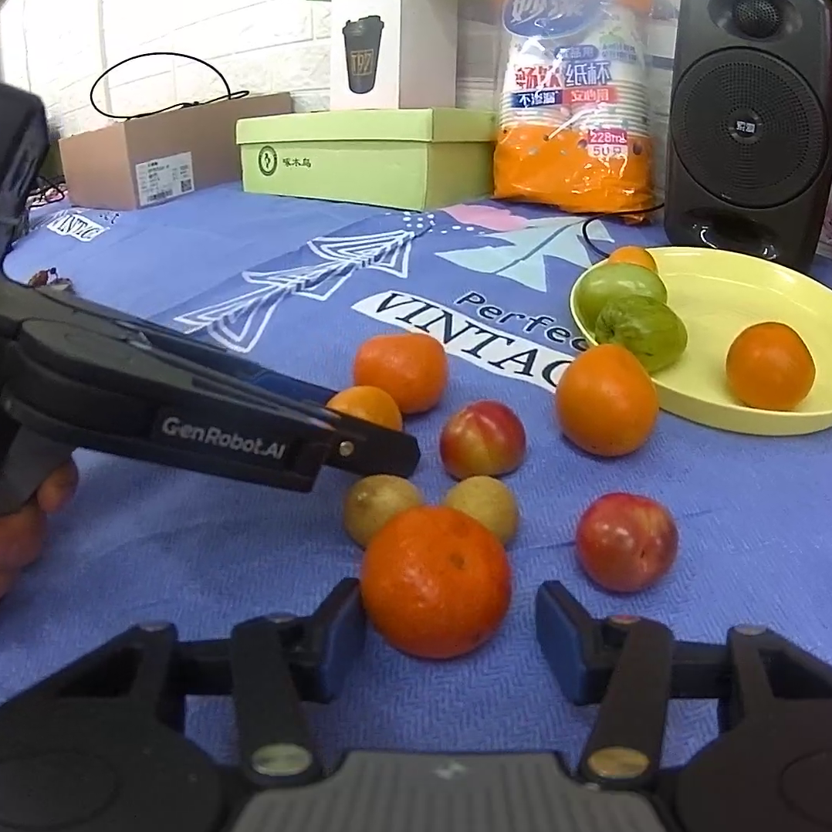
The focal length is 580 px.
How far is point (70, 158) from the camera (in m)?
0.649
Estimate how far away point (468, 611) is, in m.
0.126
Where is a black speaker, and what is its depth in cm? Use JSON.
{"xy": [757, 55], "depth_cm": 27.7}
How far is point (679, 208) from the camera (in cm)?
38.0
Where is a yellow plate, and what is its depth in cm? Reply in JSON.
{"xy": [718, 292], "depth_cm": 33.3}
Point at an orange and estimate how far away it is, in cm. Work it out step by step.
Location: (435, 571)
Edges: (360, 582), (511, 582)
Span in the image = 511 - 360 = 151 px
Actual span: about 3.6 cm
Distance from the camera = focal length * actual span / span in the image = 580 * 3.6 / 151 = 13.8 cm
